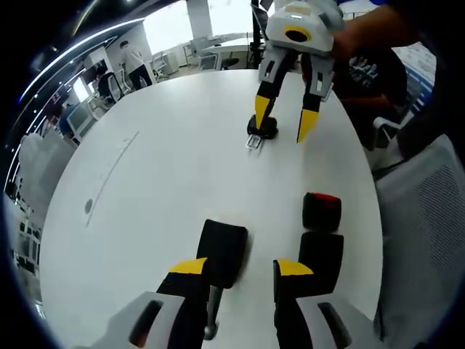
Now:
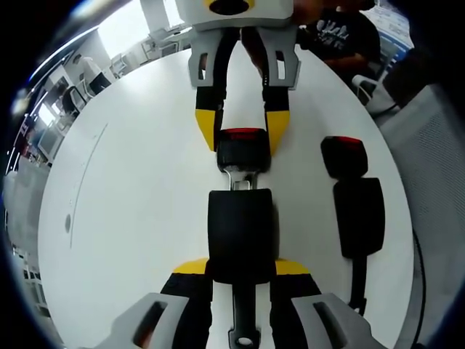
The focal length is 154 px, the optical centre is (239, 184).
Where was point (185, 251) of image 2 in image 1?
[179, 255]
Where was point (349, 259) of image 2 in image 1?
hidden
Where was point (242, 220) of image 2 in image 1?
[219, 244]
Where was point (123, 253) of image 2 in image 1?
[131, 244]
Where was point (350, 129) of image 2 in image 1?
[343, 182]
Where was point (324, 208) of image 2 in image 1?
[291, 250]
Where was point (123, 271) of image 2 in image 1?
[128, 257]
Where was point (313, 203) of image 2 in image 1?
[283, 244]
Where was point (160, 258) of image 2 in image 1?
[159, 255]
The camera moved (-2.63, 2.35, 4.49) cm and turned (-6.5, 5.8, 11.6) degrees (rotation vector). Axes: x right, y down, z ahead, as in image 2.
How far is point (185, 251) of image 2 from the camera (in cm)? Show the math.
Same point in image 1: (179, 255)
Lens distortion: too large to triangulate
Depth ≈ 13.2 cm
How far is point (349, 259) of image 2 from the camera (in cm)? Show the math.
Same point in image 1: hidden, so can't triangulate
Depth ≈ 11.1 cm
